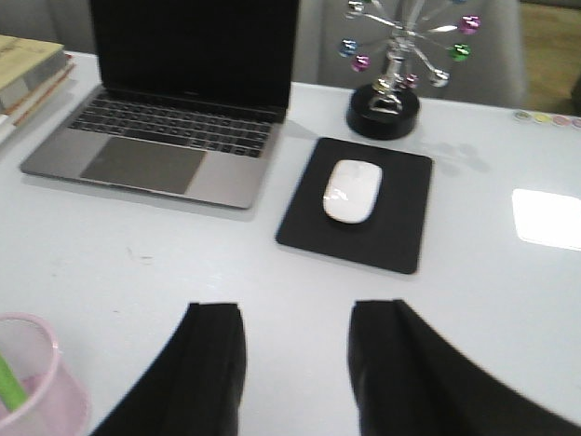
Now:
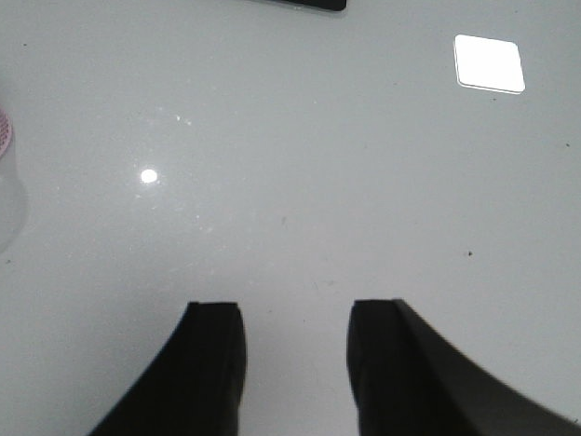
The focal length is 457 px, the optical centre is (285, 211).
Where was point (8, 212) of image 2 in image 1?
out of view
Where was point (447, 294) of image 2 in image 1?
out of view
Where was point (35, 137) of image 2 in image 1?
hidden
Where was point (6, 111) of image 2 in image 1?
[92, 390]
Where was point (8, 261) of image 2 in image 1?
out of view
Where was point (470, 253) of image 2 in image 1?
out of view
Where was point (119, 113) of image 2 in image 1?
hidden
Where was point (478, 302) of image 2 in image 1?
out of view
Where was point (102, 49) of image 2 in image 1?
hidden
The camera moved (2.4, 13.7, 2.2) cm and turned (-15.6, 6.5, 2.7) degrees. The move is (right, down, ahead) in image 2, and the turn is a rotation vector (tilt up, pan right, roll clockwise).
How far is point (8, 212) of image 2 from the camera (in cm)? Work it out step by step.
In image 1: out of view, so can't triangulate
Depth ≈ 34.7 cm
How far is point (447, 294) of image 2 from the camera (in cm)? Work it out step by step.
In image 1: out of view, so can't triangulate
Depth ≈ 34.9 cm
